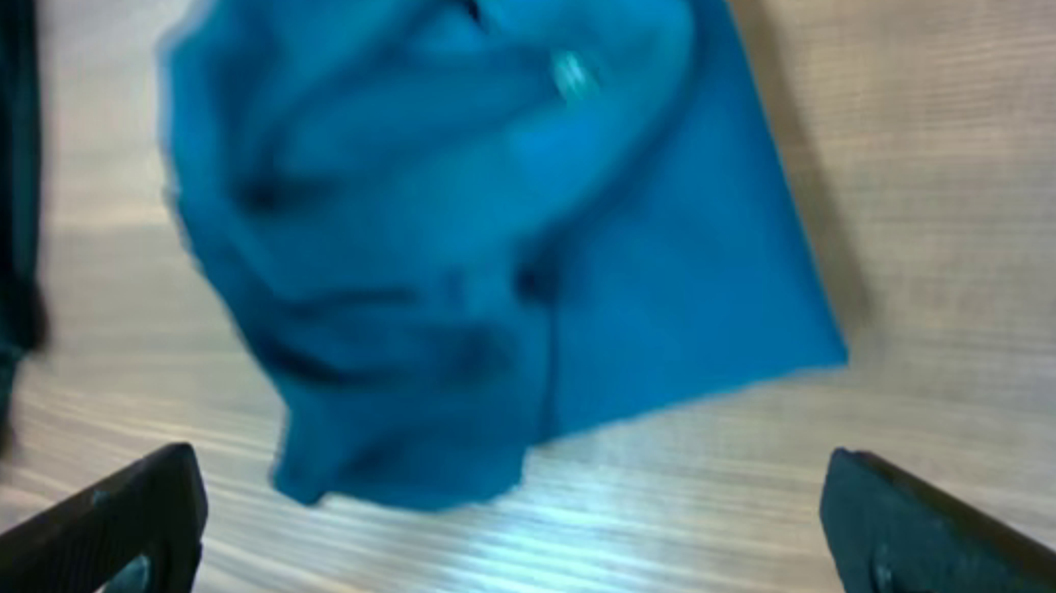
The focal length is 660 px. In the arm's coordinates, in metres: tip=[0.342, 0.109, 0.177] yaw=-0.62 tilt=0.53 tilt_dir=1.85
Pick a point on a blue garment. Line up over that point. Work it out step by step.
Blue garment: pixel (496, 239)
Spot straight below the gripper: (717, 289)
Gap right in the picture ~ -0.074 m
Gap up in the picture ~ 0.018 m
Picture right, in the arm's axes = (cos(yaw), sin(yaw)) = (cos(-0.62), sin(-0.62)) = (0.814, -0.581)
Picture up, in the arm's axes = (-sin(yaw), cos(yaw)) = (0.581, 0.814)
Move = gap right * picture right + gap up * picture up = -0.074 * (0.814, -0.581) + 0.018 * (0.581, 0.814) = (-0.050, 0.058) m
Goal = tip + move = (0.342, 0.109) + (-0.050, 0.058) = (0.292, 0.167) m
Distance to move = sqrt((-0.050)**2 + 0.058**2) = 0.077 m
Already lined up (within 0.02 m)? 0.077 >= 0.02, so no
